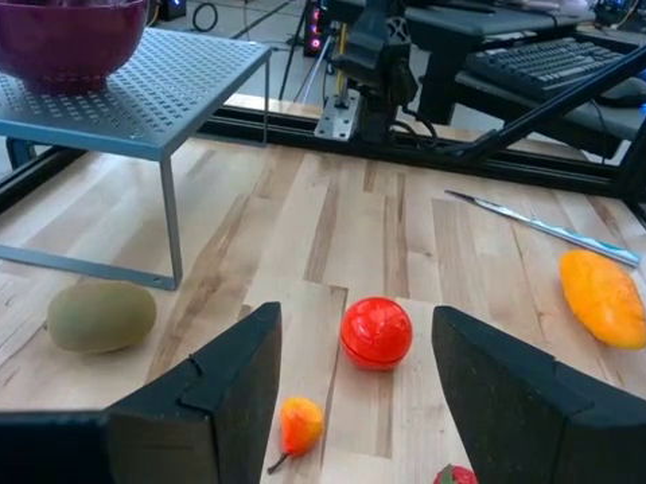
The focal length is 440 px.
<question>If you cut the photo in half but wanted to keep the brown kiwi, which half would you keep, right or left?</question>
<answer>left</answer>
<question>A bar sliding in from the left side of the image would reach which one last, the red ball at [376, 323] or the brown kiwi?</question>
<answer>the red ball</answer>
